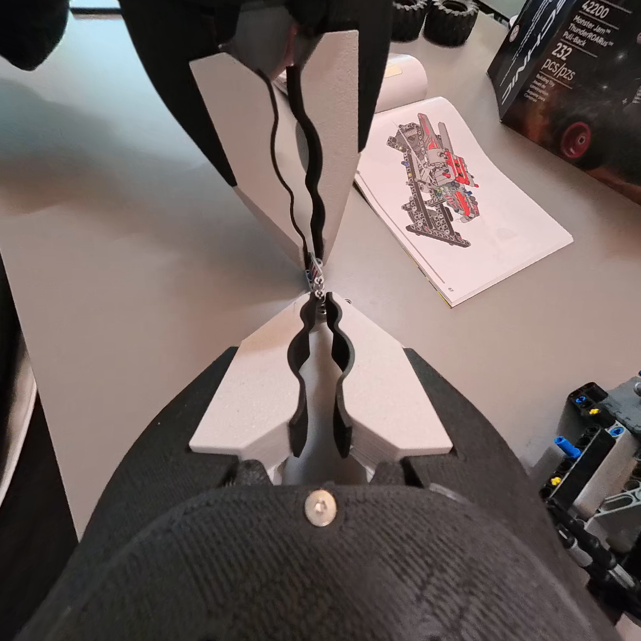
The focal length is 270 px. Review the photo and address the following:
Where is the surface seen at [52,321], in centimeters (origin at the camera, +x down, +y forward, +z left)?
(0.0, 16.0, 15.9)

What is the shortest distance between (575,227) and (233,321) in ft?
0.901

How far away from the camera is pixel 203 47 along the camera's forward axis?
91mm

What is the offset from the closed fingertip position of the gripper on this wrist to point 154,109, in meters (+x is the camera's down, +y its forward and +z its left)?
(-0.174, 0.087, 0.148)

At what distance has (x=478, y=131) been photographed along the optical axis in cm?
25.7

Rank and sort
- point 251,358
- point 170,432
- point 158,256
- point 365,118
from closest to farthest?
point 170,432, point 251,358, point 365,118, point 158,256

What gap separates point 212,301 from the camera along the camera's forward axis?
172 mm

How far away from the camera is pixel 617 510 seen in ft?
0.357

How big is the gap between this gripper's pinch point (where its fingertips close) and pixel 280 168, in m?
0.135

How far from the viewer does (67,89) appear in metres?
0.241

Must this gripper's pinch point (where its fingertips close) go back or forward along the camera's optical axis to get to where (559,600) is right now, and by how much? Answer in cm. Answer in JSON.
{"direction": "back", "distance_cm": 11.1}

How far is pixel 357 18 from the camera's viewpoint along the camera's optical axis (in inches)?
3.88

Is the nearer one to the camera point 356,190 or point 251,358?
point 251,358

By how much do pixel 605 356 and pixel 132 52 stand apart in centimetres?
48.3

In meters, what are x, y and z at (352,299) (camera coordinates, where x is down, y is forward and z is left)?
(-0.014, 0.179, -0.021)

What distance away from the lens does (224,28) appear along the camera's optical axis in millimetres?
90

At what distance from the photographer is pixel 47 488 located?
0.557ft

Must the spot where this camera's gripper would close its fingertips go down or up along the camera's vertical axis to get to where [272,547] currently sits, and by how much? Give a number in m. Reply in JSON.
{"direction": "down", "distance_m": 0.052}

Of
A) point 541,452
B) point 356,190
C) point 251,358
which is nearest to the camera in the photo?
point 251,358

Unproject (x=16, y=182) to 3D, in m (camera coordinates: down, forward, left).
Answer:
(-0.101, 0.197, 0.223)

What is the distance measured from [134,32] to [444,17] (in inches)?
14.96

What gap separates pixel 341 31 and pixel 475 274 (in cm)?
15.8

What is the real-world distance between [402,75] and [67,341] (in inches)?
13.46

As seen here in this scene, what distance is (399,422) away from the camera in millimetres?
69

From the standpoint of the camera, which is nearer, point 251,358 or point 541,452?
point 251,358

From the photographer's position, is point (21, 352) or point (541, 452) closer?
point (541, 452)

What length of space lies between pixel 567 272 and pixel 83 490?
326mm
